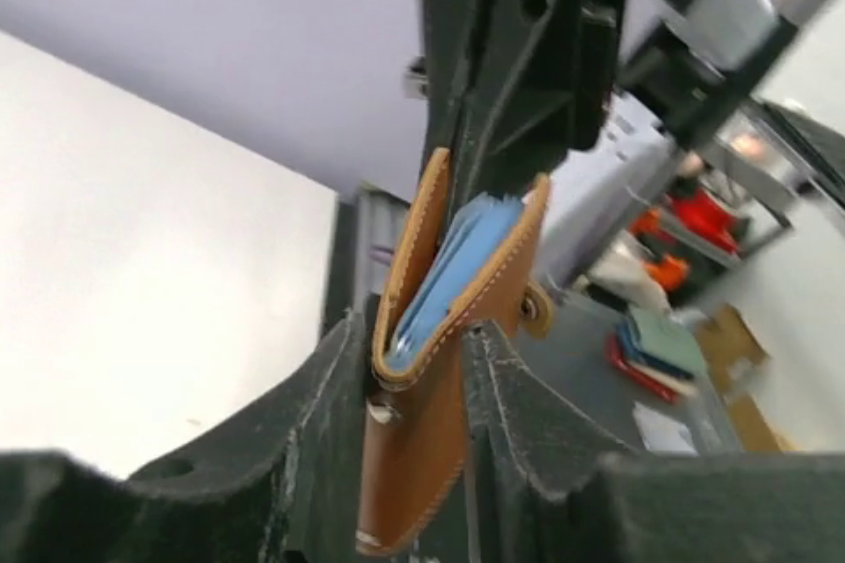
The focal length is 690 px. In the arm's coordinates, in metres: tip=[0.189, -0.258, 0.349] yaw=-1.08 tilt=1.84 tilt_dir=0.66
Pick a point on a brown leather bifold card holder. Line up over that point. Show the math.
Brown leather bifold card holder: at (414, 410)
Spot straight below the gripper: (422, 334)
Gap right in the image ≈ 0.004 m
Gap up in the image ≈ -0.012 m
Image right, in the arm's axes = (cos(yaw), sin(yaw)) = (cos(-1.08), sin(-1.08)) = (0.471, -0.882)
Image up, in the arm's axes = (-sin(yaw), cos(yaw)) = (0.882, 0.471)
Move = gap right · image right + gap up · image up = 0.004 · (0.471, -0.882) + (-0.012) · (0.882, 0.471) = (-0.009, -0.009) m
Target = tip + move = (0.189, -0.258) + (-0.009, -0.009) = (0.180, -0.267) m
Length of the move = √((-0.009)² + (-0.009)²) = 0.013 m
Lined up before the move (within 0.02 m)? 0.013 < 0.02, so yes
